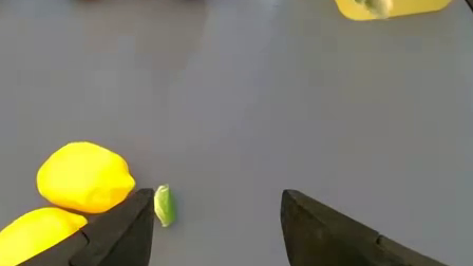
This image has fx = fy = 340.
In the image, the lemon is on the left.
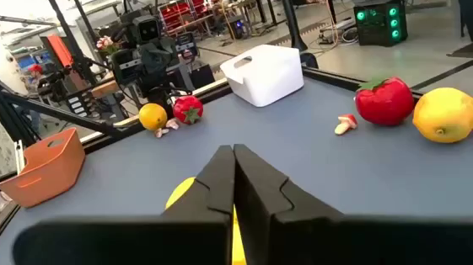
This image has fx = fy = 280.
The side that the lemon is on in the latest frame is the right.
